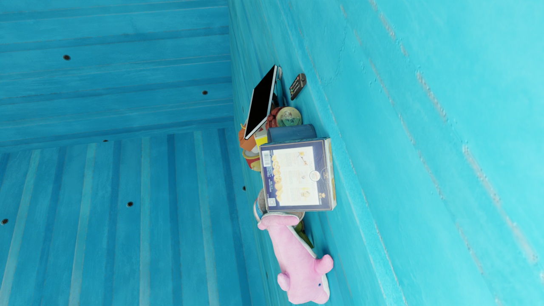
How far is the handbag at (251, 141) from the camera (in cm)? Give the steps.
Edges: (264, 117), (250, 151)
Actual span: about 13.2 cm
Apparent span = sqrt((264 - 250)^2 + (151 - 117)^2) = 37 px
Focal length: about 390 px
Distance = focal length * actual span / apparent span = 390 * 13.2 / 37 = 139.1 cm
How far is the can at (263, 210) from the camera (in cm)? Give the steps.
Edges: (257, 196), (301, 221)
Actual span: about 13.3 cm
Apparent span = sqrt((301 - 257)^2 + (221 - 196)^2) = 51 px
Distance = focal length * actual span / apparent span = 390 * 13.3 / 51 = 101.7 cm
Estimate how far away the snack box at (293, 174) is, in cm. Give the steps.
Edges: (262, 175), (334, 175)
Actual span: about 14.7 cm
Apparent span = 334 - 262 = 72 px
Distance = focal length * actual span / apparent span = 390 * 14.7 / 72 = 79.6 cm
